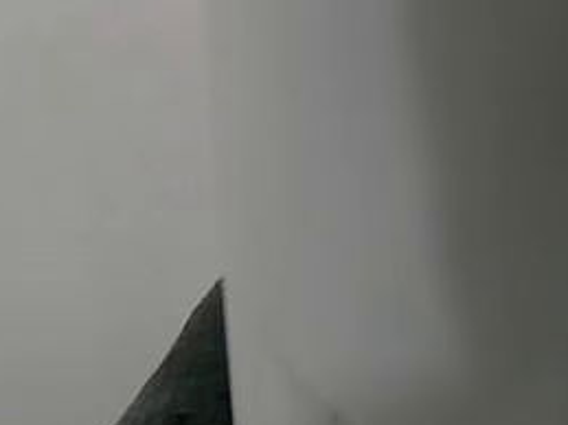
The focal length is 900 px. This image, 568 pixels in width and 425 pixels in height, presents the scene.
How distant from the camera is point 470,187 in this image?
61mm

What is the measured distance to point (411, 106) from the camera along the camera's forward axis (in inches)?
2.41

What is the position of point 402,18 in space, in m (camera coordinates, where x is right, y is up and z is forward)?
(0.008, 0.013, 0.060)

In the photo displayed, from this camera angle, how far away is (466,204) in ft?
0.202

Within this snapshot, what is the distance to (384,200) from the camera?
2.58 inches

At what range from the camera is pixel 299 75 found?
68 mm

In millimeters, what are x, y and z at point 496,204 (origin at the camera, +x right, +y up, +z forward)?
(15, 1, 61)

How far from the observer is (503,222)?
61 mm

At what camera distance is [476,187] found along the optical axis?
61 millimetres

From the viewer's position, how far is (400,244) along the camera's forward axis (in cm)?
6.5

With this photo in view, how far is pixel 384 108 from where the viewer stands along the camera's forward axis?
0.063 metres
